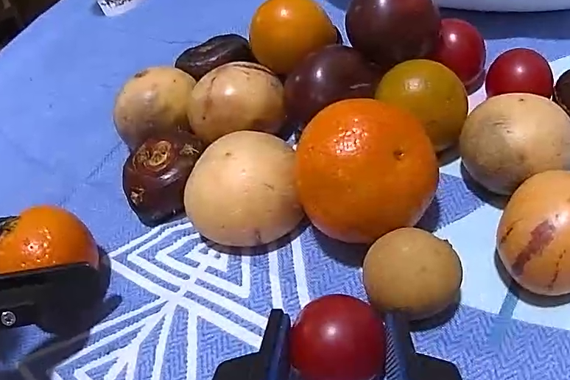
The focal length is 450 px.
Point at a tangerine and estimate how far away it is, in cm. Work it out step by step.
Pixel: (366, 167)
Edges: (367, 99), (367, 243)
Size in pixels = 243 - 99 = 144 px
True size ≈ 4.5 cm
Distance from the camera = focal length * true size / size in pixels = 450 * 4.5 / 144 = 14.1 cm
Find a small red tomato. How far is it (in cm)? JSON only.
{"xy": [337, 333], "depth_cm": 11.4}
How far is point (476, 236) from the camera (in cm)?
15.5
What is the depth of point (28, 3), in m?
1.347
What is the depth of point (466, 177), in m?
0.172
